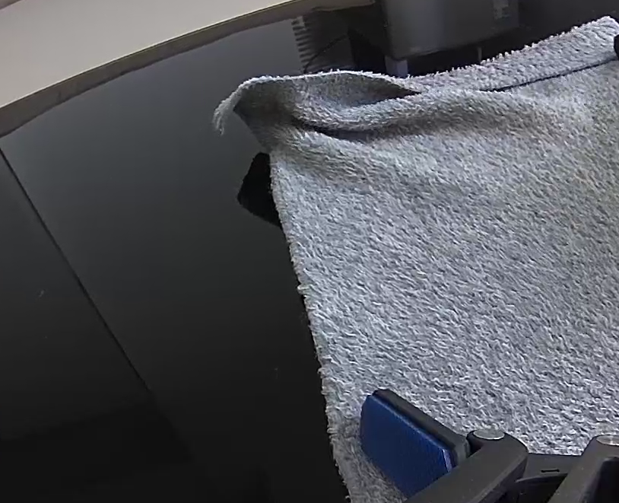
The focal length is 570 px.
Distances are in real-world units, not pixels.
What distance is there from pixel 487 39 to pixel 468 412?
0.263 meters

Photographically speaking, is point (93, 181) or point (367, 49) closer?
point (93, 181)

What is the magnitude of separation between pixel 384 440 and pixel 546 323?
3.07 inches

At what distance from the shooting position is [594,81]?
0.892 feet

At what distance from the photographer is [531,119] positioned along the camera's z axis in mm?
254

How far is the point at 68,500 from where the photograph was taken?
0.522ft

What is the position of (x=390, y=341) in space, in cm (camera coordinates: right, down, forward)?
(2.7, 2.8, 18.2)

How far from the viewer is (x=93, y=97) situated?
0.380 metres

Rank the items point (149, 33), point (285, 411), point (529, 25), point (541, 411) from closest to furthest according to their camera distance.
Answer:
point (541, 411) → point (285, 411) → point (529, 25) → point (149, 33)

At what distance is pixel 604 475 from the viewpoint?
89 mm

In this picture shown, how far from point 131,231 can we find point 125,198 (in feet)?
0.092

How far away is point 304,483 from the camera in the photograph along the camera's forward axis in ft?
0.510

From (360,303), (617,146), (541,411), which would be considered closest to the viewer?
(541,411)

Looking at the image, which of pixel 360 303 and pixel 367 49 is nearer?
pixel 360 303

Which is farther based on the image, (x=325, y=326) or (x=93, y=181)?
(x=93, y=181)

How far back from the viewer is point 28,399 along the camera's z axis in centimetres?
19.2

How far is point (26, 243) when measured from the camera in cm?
26.4

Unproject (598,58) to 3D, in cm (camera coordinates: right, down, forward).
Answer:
(17.3, -10.9, 28.5)

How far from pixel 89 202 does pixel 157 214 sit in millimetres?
47

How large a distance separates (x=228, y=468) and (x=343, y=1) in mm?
377

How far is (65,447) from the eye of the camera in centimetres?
17.5

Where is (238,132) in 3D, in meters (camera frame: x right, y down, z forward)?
(-0.037, -0.064, 0.299)

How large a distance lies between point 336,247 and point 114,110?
213 mm
